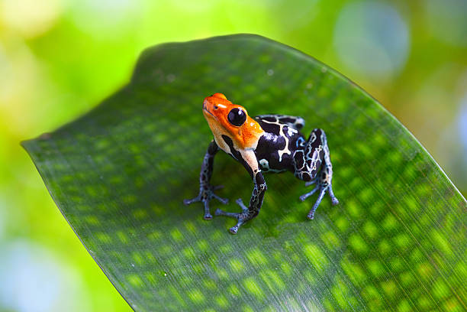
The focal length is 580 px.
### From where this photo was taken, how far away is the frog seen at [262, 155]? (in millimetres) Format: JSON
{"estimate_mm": 74}

